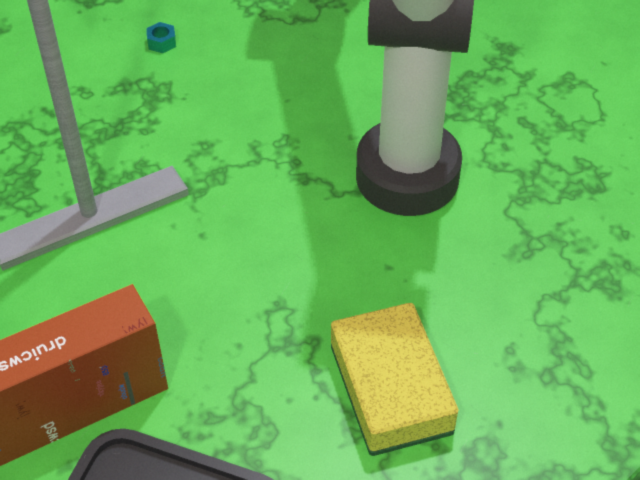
(1) From this vantage point, how far off is the sponge @ column 393, row 379?
1. 415 millimeters 2. 780 millimeters
Solution: 2
(2) Guess how far the nut @ column 161, row 37 is from the lens.
1. 2071 millimeters 2. 542 millimeters 3. 277 millimeters 4. 1060 millimeters
Solution: 4
(3) Camera distance of the surface at column 436, row 106?
1. 1446 millimeters 2. 4173 millimeters 3. 852 millimeters 4. 2457 millimeters
Solution: 3
(4) Report the depth value at the surface at column 26, row 370.
1. 2522 millimeters 2. 1354 millimeters 3. 390 millimeters 4. 727 millimeters
Solution: 4
(5) Is the surface at column 354, row 378 nearer the camera than the surface at column 147, row 186 is?
1. No 2. Yes
Solution: 2
(6) The surface at column 37, row 365 is how far from the camera?
1. 1694 millimeters 2. 1111 millimeters 3. 729 millimeters
Solution: 3
